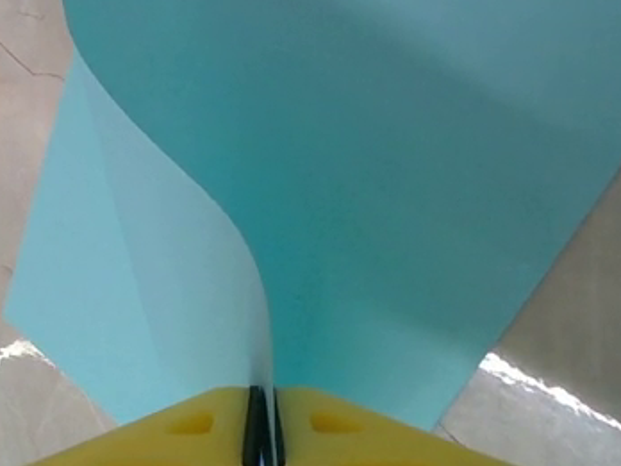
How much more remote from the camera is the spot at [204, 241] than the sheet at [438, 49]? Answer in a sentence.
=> The spot at [204, 241] is farther from the camera than the sheet at [438, 49] by 1.2 inches.
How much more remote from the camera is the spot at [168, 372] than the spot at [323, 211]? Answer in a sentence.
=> The spot at [168, 372] is farther from the camera than the spot at [323, 211] by 1.1 inches.
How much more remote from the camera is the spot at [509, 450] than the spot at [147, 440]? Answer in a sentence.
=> The spot at [509, 450] is farther from the camera than the spot at [147, 440] by 1.6 inches.
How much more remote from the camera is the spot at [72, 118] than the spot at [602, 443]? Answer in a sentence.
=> The spot at [72, 118] is farther from the camera than the spot at [602, 443] by 1.3 inches.
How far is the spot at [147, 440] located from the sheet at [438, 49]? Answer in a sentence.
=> The Euclidean distance from the spot at [147, 440] to the sheet at [438, 49] measures 2.6 inches.
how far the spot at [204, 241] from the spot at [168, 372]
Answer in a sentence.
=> The vector from the spot at [204, 241] to the spot at [168, 372] has a length of 1.3 inches.
